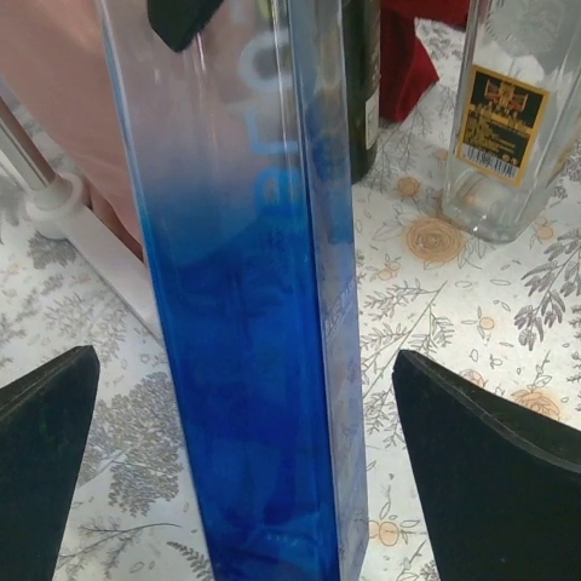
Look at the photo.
**Question:** On the image's horizontal axis, does the pink garment at (40, 36) fall left or right of the red cloth at (408, 67)?
**Answer:** left

**Question:** How does the metal pole at (5, 133) compare with the pink garment at (40, 36) in distance from the camera? Answer farther or closer.
**Answer:** farther

**Question:** Gripper stays still; the metal pole at (5, 133) moves. Left or right in the image to align?
**Answer:** right

**Question:** is the pink garment at (40, 36) farther from the camera than the red cloth at (408, 67) or closer? one word please
**Answer:** closer

